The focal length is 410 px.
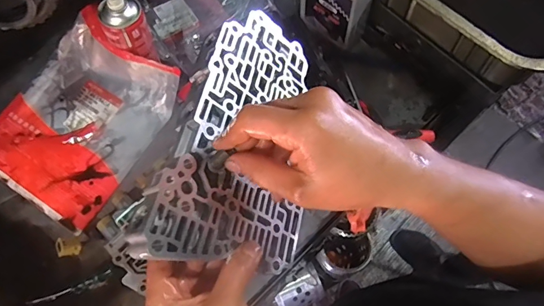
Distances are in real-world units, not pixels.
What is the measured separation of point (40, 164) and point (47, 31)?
25.1cm

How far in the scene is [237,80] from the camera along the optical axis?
14.22 inches

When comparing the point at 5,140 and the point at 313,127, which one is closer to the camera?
the point at 313,127

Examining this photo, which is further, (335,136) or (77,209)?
(77,209)

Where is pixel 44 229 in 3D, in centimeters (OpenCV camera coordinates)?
(-36.0, 11.9, 65.1)

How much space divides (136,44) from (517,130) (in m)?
1.417

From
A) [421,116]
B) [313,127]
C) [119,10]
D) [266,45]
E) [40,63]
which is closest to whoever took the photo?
[313,127]

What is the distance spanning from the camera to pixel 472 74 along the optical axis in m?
0.649

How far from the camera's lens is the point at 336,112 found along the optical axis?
0.271 meters

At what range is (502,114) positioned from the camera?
152.8cm

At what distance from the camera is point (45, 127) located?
0.711 metres

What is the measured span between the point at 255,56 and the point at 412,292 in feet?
0.865

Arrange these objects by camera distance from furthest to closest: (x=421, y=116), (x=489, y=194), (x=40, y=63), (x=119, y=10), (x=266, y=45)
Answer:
1. (x=40, y=63)
2. (x=421, y=116)
3. (x=119, y=10)
4. (x=266, y=45)
5. (x=489, y=194)

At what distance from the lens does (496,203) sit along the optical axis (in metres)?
0.320

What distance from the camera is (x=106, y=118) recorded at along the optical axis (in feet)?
2.330

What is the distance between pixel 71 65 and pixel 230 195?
55.0 cm

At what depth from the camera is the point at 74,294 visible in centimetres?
61.6

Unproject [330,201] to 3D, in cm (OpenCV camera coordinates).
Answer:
(3.9, 3.2, 27.9)

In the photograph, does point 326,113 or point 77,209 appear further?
point 77,209

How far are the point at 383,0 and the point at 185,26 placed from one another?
1.176ft

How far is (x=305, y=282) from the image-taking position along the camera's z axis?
4.055 ft

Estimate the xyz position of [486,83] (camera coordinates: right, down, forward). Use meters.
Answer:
(0.335, -0.109, 0.644)

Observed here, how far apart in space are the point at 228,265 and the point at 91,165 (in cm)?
47.0
